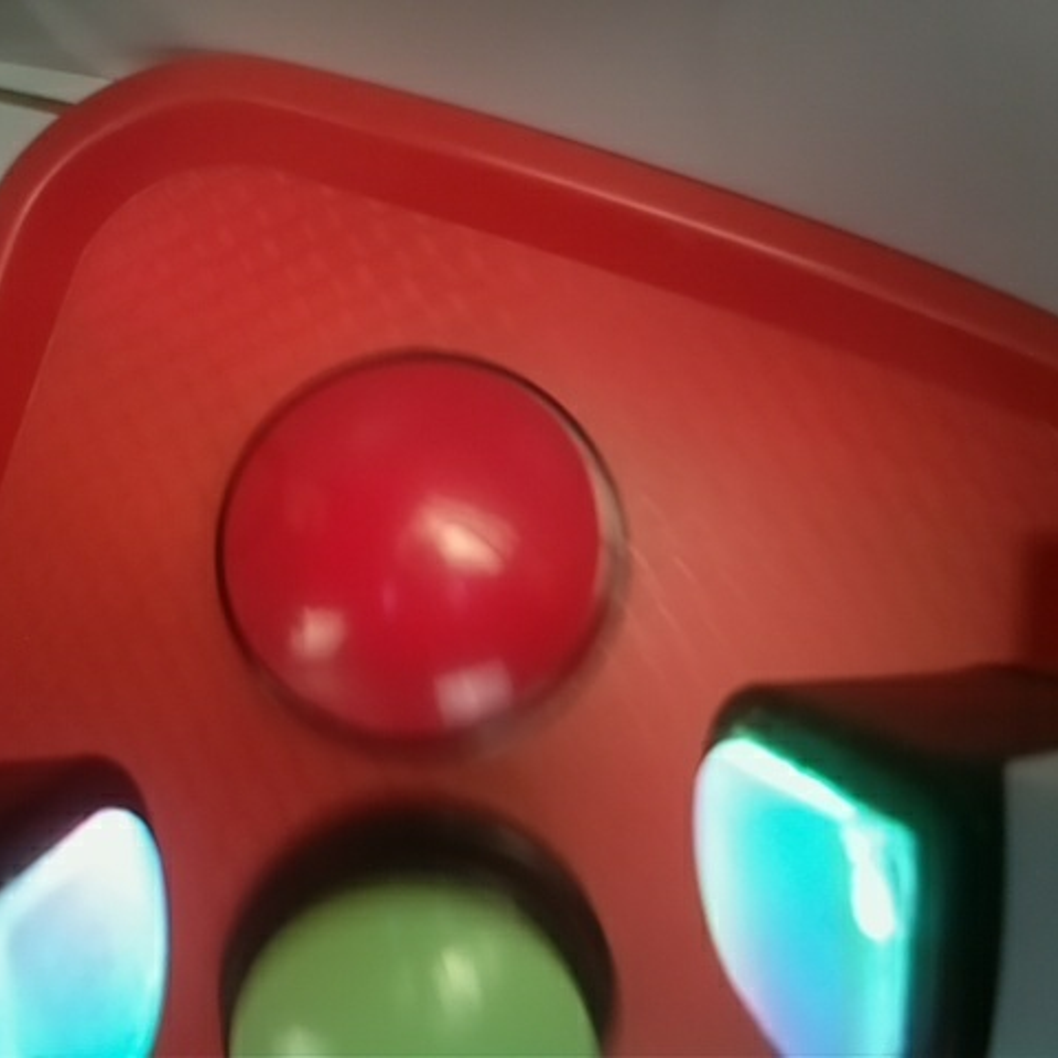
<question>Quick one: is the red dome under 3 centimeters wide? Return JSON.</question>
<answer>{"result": false}</answer>
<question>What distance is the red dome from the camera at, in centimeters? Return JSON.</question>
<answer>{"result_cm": 13.8}</answer>
